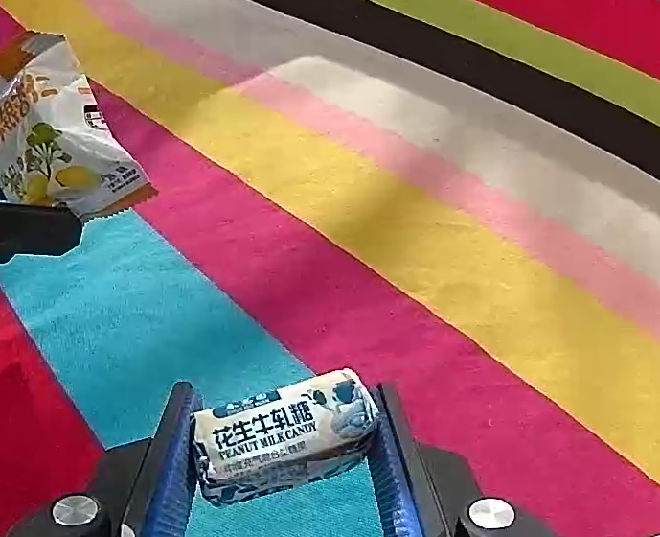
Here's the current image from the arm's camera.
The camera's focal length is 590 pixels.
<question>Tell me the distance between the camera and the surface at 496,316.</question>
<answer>It's 0.189 m away.</answer>
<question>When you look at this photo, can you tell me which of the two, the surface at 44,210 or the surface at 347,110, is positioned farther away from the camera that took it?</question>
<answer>It would be the surface at 347,110.</answer>
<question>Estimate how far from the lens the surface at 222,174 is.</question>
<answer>Looks like 0.250 m.</answer>
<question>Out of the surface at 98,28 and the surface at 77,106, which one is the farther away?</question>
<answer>That would be the surface at 98,28.</answer>
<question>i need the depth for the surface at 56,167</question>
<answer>Around 0.158 m.</answer>
